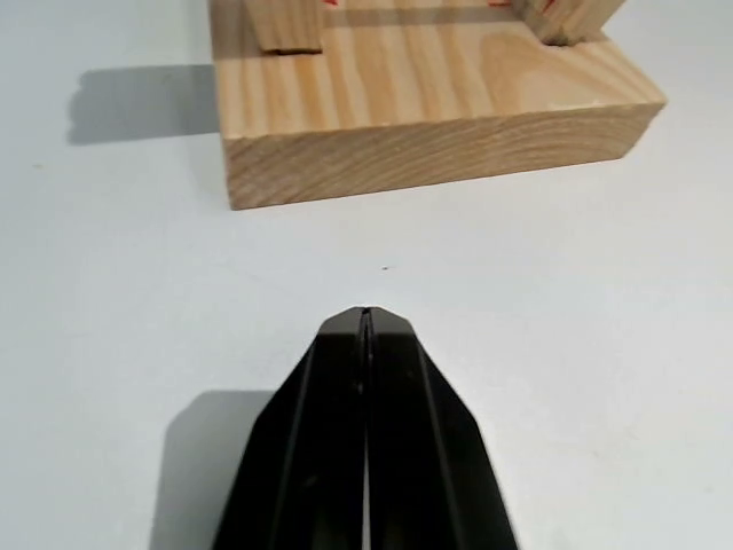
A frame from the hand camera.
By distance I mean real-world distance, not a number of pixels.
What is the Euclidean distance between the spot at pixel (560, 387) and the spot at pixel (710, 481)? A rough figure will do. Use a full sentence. The distance from the spot at pixel (560, 387) to the spot at pixel (710, 481) is 5 cm.
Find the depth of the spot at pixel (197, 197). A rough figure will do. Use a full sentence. The range from the camera to the spot at pixel (197, 197) is 13 cm.
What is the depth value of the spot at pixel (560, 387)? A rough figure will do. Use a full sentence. The z-distance from the camera to the spot at pixel (560, 387) is 11 cm.
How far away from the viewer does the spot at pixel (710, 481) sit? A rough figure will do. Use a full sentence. The spot at pixel (710, 481) is at a depth of 10 cm.
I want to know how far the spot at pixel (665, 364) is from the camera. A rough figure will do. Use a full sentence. The depth of the spot at pixel (665, 364) is 12 cm.
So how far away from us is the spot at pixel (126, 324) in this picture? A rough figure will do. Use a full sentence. The z-distance from the camera to the spot at pixel (126, 324) is 11 cm.
